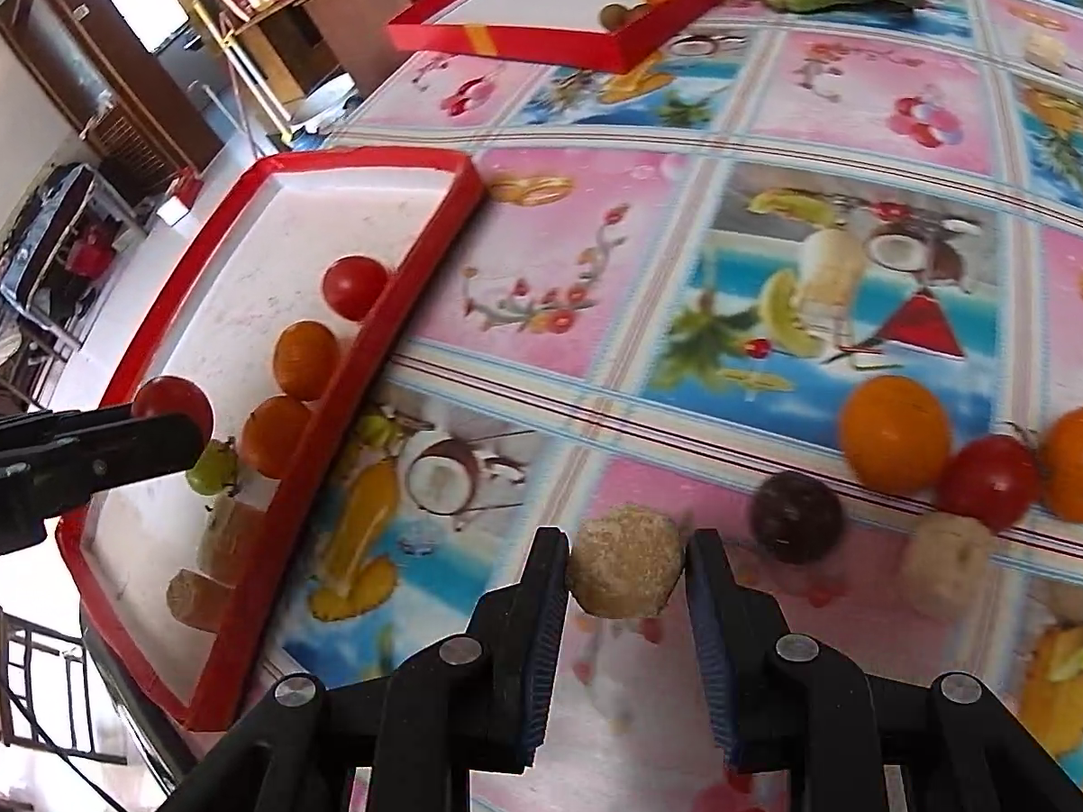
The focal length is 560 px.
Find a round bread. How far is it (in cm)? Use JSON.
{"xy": [625, 561], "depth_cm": 10.9}
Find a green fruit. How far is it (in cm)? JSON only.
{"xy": [214, 471], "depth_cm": 20.3}
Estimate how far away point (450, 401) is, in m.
0.21
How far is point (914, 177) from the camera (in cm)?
20.9
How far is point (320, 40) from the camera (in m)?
1.53
